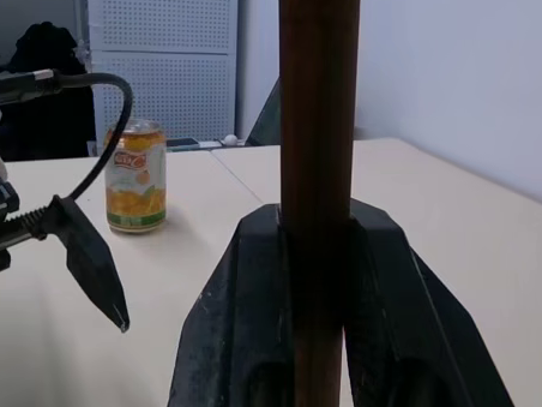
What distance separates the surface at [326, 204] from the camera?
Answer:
Close to 0.079 meters.
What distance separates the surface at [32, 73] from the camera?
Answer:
Close to 0.202 meters.
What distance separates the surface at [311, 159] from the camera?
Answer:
Close to 0.076 meters.
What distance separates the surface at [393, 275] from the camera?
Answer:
Close to 0.071 meters.
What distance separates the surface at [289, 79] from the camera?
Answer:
Close to 0.073 meters.
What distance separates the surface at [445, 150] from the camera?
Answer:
Close to 0.811 meters.
